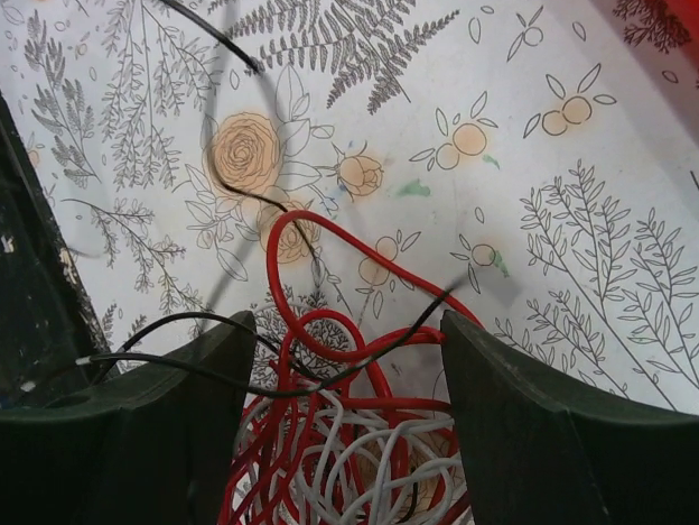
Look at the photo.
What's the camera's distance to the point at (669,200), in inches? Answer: Close to 5.5 inches.
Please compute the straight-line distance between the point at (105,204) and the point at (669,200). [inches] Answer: approx 9.6 inches
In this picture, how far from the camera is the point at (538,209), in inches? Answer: Somewhere near 6.1 inches.
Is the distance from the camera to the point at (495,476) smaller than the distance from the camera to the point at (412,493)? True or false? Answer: true
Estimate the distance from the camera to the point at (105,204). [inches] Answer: The depth is 8.8 inches.
